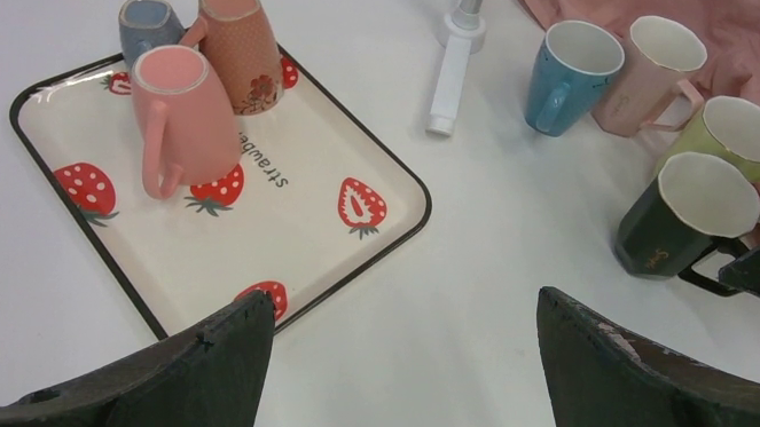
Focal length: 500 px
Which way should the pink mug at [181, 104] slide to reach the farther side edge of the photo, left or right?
right
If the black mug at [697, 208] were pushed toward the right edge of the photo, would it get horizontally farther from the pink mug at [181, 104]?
yes
